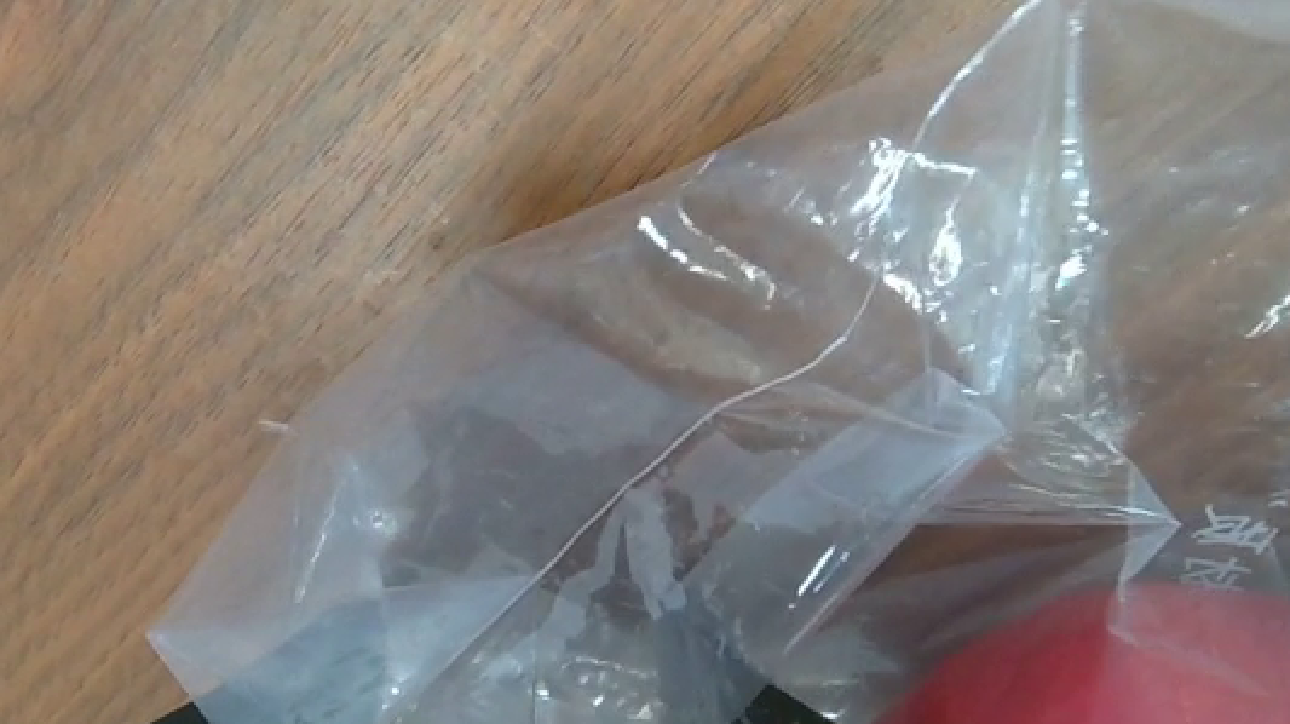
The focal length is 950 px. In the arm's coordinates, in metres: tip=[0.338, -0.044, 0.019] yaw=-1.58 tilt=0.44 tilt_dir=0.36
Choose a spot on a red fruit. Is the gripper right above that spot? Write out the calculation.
Red fruit: pixel (1145, 700)
Where the gripper would land: (520, 623)
Offset right in the image ≈ 0.081 m
Offset up in the image ≈ 0.014 m (measured parallel to the ground, though from here the point appears below the landing spot)
Image right, in the arm's axes = (cos(yaw), sin(yaw)) = (cos(-1.58), sin(-1.58)) = (-0.009, -1.000)
Image up, in the arm's axes = (-sin(yaw), cos(yaw)) = (1.000, -0.009)
Move = offset right × image right + offset up × image up = 0.081 × (-0.009, -1.000) + 0.014 × (1.000, -0.009) = (0.013, -0.081) m
Goal = tip + move = (0.338, -0.044) + (0.013, -0.081) = (0.351, -0.125) m
Length of the move = √(0.013² + (-0.081)²) = 0.082 m
Lined up (within 0.02 m)? 0.082 ≥ 0.02, so no
